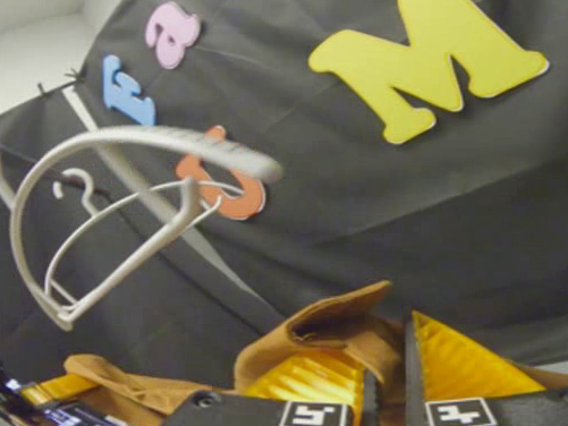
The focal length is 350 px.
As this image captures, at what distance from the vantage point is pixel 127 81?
809 mm

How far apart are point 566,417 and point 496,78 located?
60.2 centimetres

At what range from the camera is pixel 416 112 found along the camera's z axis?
60.3 centimetres

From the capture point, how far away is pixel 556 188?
519 millimetres

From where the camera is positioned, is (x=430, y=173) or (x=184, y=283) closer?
(x=430, y=173)

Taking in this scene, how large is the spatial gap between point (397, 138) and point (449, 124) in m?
0.12

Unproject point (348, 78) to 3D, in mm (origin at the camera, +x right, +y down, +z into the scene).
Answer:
(112, -300, 621)

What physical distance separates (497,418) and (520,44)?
59.8 centimetres

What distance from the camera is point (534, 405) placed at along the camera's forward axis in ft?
0.18

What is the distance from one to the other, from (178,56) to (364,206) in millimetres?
650

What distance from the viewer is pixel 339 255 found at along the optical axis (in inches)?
35.63

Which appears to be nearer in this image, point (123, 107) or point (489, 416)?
point (489, 416)

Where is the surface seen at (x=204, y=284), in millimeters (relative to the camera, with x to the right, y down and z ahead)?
(-244, 231, 967)

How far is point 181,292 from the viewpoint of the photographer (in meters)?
0.98

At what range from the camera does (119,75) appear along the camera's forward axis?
31.77 inches

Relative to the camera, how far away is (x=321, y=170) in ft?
2.60

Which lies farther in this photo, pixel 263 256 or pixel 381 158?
pixel 263 256

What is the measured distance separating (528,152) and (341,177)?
16.48 inches

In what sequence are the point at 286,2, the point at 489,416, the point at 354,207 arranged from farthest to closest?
the point at 354,207, the point at 286,2, the point at 489,416

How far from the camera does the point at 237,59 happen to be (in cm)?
71.1

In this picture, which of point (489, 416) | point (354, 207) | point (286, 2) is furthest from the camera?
point (354, 207)

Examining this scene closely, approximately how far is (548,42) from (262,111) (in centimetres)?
61.1

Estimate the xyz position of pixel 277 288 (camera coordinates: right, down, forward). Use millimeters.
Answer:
(-28, 250, 1002)
